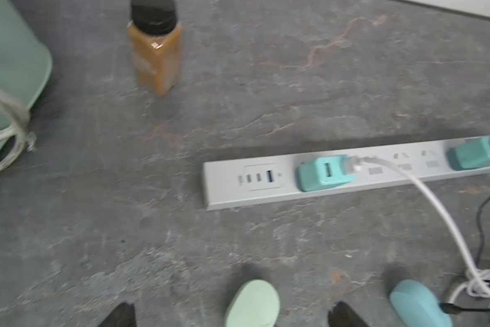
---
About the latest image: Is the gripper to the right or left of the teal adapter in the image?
Left

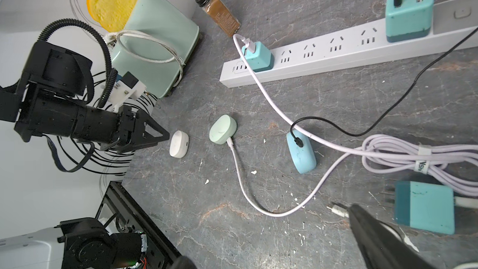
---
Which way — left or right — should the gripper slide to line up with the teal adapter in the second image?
Right

